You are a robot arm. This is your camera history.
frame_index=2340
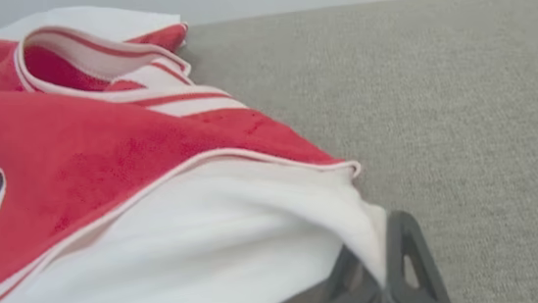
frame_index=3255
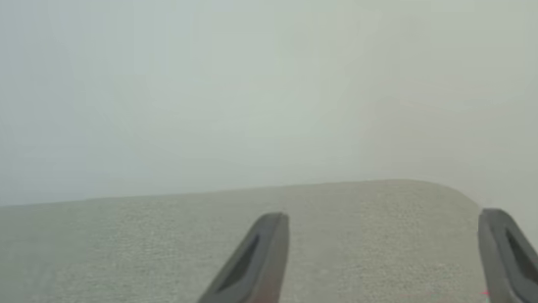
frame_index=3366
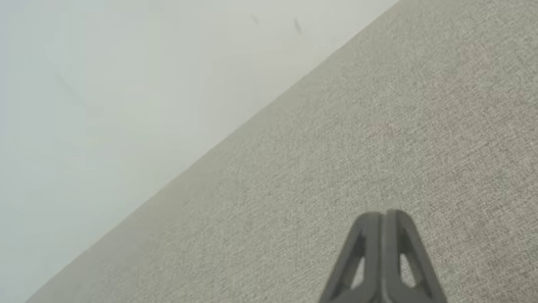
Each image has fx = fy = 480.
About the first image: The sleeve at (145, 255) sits 0.14 m from the camera.
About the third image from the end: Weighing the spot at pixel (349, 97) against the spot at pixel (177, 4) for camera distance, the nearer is the spot at pixel (349, 97).
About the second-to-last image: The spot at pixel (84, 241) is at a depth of 0.37 m.
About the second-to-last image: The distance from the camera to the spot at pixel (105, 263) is 0.34 m.
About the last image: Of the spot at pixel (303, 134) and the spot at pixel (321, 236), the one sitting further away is the spot at pixel (303, 134).
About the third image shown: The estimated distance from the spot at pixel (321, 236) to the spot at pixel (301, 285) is 0.03 m.
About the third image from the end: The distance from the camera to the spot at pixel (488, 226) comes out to 0.17 m.
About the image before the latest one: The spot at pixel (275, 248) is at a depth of 0.10 m.
